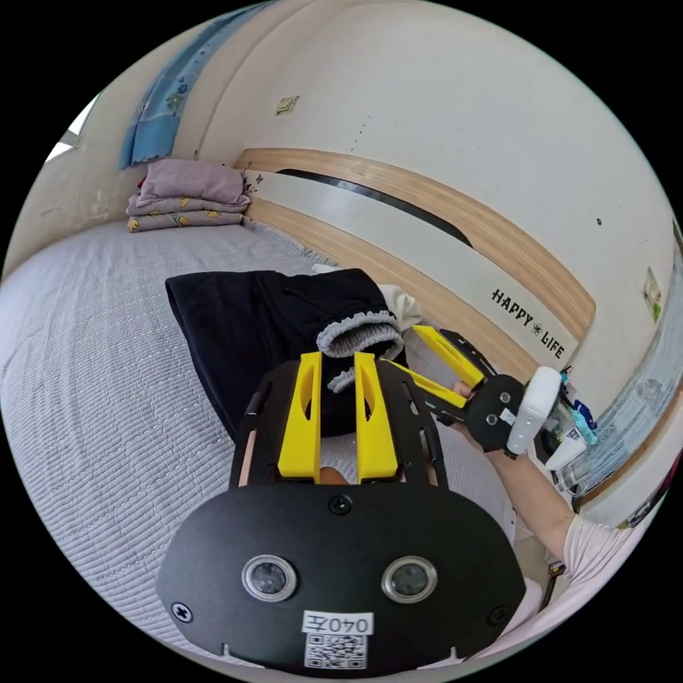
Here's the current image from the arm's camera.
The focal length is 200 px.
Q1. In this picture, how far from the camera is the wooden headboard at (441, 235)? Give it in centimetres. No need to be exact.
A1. 66 centimetres.

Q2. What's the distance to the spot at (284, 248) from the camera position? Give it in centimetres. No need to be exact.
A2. 96 centimetres.

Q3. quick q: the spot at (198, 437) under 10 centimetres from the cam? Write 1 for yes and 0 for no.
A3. 0

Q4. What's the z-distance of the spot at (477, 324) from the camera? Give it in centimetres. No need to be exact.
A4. 67 centimetres.

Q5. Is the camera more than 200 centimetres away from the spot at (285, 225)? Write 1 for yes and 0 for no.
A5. 0

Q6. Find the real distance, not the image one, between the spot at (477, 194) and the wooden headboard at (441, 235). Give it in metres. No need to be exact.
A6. 0.24 metres.

